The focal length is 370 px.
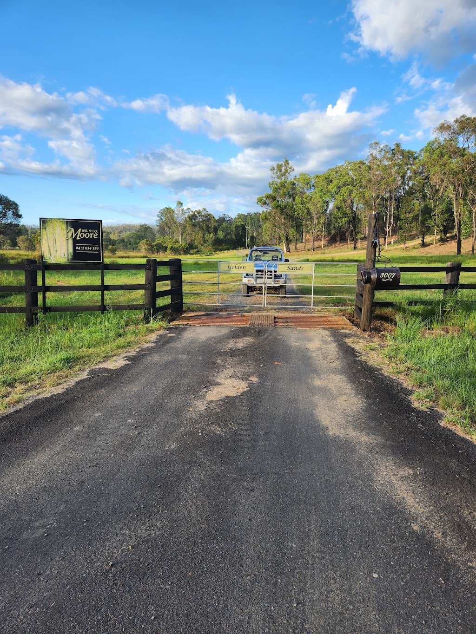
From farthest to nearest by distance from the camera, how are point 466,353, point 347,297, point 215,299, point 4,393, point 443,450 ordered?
point 215,299, point 347,297, point 466,353, point 4,393, point 443,450

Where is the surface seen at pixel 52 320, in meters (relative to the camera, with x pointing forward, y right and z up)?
(8.41, -4.18, -0.08)

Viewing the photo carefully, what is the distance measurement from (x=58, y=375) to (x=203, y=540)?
404cm

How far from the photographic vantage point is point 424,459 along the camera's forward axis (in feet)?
11.3

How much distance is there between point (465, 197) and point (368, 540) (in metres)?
53.7

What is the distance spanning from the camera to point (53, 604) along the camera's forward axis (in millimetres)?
1991

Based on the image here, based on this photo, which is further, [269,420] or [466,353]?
[466,353]

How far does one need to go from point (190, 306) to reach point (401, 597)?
10733 millimetres

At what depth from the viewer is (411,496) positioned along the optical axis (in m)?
2.90

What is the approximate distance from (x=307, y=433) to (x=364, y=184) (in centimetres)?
5817

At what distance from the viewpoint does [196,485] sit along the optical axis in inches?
118

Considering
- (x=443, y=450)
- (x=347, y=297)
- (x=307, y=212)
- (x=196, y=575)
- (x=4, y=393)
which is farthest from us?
(x=307, y=212)

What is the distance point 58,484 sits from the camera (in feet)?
9.91

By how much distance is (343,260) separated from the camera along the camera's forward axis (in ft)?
135

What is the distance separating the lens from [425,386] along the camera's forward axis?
527 centimetres

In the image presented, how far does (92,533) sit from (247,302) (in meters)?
11.2

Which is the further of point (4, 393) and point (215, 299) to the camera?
point (215, 299)

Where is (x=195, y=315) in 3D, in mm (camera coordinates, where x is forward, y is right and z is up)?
(10438, -1179, 39)

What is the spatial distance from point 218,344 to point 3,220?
213 feet

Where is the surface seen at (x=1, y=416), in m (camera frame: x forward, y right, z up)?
(4.27, -2.71, -1.14)

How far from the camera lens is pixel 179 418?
4207 millimetres

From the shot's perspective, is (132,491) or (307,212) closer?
(132,491)

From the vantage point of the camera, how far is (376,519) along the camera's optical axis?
264 cm
